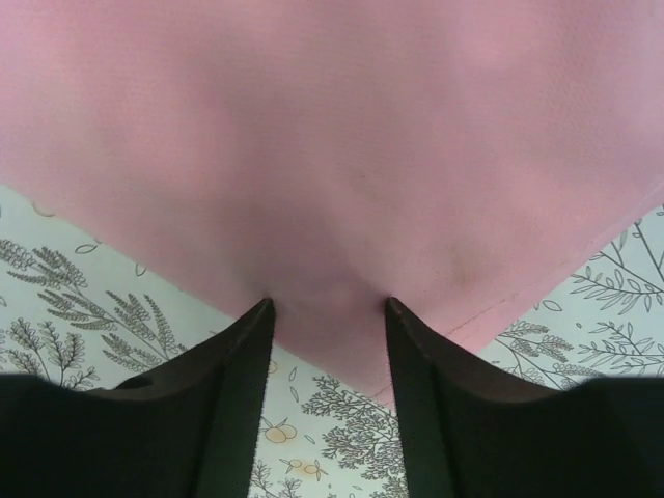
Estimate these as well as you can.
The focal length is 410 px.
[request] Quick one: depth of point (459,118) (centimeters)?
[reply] 12.0 cm
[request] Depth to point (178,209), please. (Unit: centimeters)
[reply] 13.2 cm
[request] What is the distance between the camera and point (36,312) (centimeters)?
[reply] 15.2 cm
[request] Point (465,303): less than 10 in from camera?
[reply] yes
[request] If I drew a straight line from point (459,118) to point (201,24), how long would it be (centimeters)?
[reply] 7.6 cm
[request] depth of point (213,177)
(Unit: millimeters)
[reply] 127 mm
